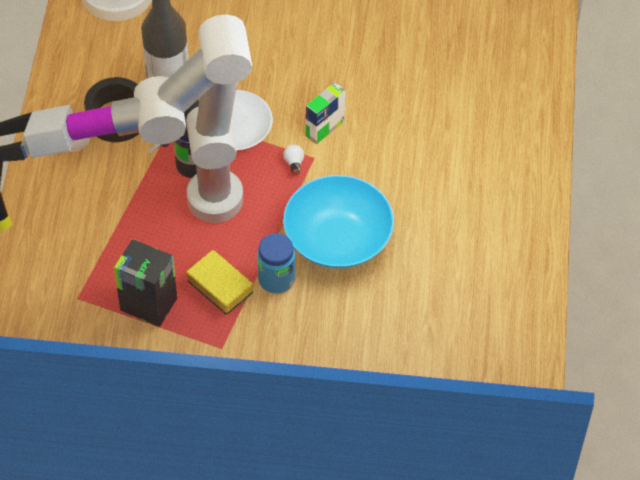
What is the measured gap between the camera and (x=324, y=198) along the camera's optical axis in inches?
124.55

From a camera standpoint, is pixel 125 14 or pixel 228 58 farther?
pixel 125 14

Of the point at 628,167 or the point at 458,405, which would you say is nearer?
the point at 458,405

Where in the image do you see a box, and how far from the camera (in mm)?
[146,282], 2940 mm

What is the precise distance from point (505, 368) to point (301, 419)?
1.402 feet

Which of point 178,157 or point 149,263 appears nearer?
point 149,263

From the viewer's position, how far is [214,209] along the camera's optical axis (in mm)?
3131

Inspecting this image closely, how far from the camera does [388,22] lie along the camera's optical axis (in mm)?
3408

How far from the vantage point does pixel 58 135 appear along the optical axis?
2887 mm

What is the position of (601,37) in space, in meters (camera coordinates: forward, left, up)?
(4.516, -0.683, 0.492)

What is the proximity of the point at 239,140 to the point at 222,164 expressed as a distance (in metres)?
0.23

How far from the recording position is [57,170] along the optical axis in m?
3.22

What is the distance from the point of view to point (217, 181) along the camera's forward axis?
10.134ft

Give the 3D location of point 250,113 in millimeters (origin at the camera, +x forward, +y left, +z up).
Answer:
(3281, 123, 223)

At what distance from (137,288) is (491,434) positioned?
633mm

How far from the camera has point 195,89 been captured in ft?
9.37

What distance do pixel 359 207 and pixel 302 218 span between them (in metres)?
0.10

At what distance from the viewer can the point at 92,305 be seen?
3065 mm

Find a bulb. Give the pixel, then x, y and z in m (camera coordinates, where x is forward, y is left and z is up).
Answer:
(294, 158), at (3.198, 0.044, 0.140)
